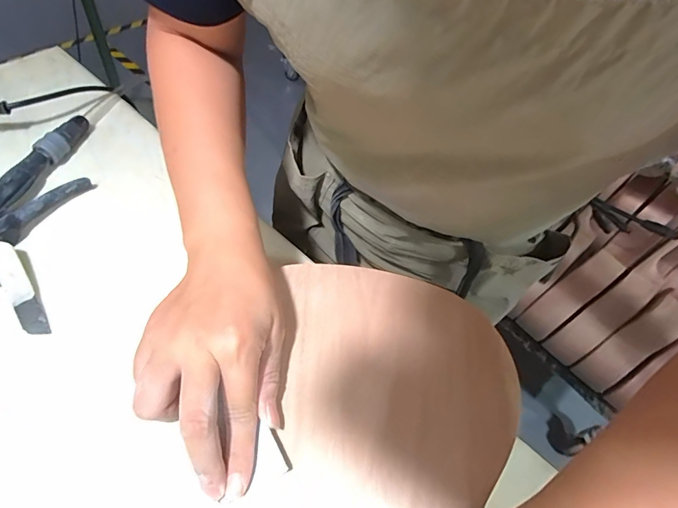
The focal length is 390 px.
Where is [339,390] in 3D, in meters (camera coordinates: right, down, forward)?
(-0.001, 0.086, 0.248)

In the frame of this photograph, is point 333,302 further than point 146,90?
No

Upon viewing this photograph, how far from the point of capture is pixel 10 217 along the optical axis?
0.346 metres

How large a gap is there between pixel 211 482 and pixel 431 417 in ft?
0.438

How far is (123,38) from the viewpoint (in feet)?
5.649

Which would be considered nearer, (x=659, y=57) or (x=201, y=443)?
(x=659, y=57)

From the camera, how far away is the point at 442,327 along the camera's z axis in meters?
0.289

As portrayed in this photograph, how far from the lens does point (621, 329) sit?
0.909 meters

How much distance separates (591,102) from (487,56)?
4.3 centimetres

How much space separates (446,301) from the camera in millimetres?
304

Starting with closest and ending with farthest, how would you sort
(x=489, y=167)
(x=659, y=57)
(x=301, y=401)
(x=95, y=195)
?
(x=659, y=57), (x=489, y=167), (x=301, y=401), (x=95, y=195)

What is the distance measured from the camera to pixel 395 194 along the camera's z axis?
303 mm

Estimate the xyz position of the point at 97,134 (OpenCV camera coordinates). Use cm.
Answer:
(-29.9, -14.8, 45.9)

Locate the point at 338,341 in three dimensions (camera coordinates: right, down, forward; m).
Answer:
(-0.002, 0.060, 0.266)

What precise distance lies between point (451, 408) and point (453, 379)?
0.065 ft

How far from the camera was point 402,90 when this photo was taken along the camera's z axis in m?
0.183

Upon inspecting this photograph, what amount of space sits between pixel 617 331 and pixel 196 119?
0.990 meters

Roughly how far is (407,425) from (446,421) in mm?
26

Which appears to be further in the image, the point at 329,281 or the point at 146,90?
the point at 146,90

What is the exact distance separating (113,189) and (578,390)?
1068 mm

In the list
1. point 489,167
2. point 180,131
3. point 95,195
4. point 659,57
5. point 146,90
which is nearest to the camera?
point 659,57

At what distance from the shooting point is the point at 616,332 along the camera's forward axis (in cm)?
91.5

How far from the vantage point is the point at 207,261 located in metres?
0.239
